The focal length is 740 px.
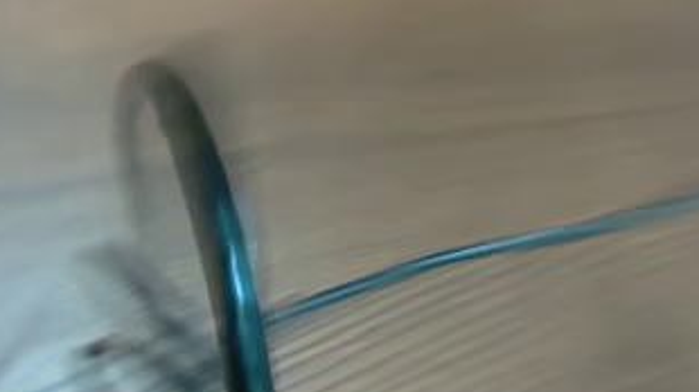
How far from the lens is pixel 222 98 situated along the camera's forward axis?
45.8 cm

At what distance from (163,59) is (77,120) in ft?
0.234

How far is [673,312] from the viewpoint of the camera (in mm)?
587

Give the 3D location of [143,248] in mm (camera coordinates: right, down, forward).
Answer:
(-113, 29, 390)

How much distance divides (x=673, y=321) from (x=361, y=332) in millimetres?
280

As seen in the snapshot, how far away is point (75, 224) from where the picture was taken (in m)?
0.378

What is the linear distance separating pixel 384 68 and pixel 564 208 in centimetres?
17.4

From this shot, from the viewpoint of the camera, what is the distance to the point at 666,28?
29.41 inches

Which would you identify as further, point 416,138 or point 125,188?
point 416,138

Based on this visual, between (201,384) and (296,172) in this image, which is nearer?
(201,384)

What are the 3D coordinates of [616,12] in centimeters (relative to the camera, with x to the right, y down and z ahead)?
(24.3, -16.7, 71.6)

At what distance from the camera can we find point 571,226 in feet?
1.863

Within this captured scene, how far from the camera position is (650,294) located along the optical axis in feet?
1.909

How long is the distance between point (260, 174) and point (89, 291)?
130 mm

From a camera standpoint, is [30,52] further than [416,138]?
No

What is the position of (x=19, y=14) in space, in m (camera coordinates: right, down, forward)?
(-0.190, -0.104, 0.412)

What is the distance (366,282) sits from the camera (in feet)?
1.493

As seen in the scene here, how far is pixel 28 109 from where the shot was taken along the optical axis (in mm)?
391

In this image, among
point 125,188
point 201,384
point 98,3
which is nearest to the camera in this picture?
point 201,384

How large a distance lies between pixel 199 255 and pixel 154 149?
0.224 feet

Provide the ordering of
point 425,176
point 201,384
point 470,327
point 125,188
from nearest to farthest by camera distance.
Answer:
point 201,384 < point 125,188 < point 470,327 < point 425,176

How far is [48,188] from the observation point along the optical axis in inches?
14.88

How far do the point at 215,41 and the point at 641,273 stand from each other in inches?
14.44
